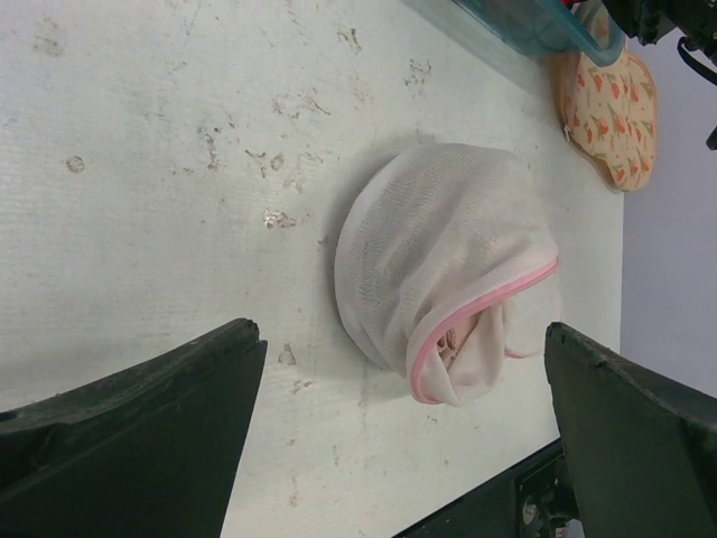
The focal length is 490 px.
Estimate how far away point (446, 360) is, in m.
0.34
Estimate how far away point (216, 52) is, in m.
0.25
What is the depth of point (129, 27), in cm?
21.4
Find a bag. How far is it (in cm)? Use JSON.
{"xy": [448, 251], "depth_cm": 25.4}
